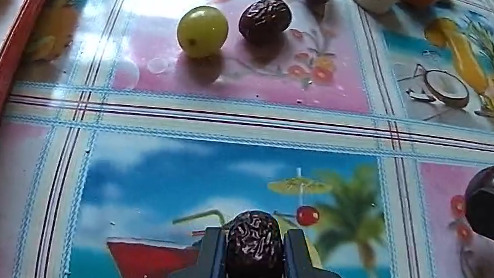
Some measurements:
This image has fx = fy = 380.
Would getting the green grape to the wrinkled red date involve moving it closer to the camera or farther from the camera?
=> closer
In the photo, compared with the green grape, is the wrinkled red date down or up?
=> down
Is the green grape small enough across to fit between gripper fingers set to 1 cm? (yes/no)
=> no
